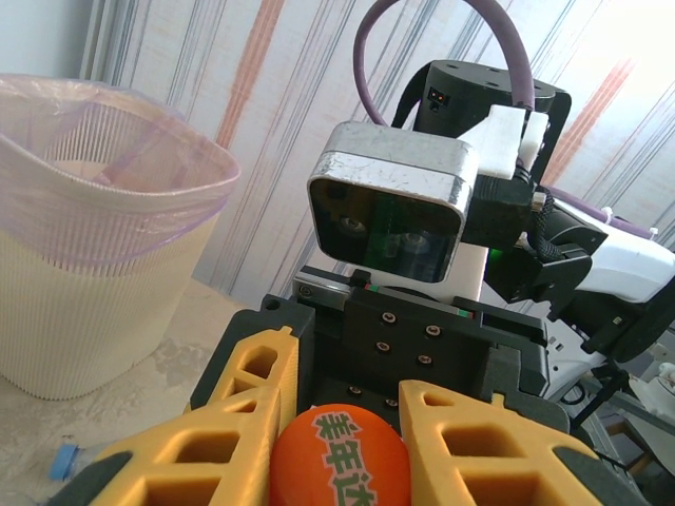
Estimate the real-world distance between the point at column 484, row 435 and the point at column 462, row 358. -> 2.9 inches
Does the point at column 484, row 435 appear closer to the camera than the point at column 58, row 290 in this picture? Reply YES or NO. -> YES
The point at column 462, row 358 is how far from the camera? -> 5.6 inches
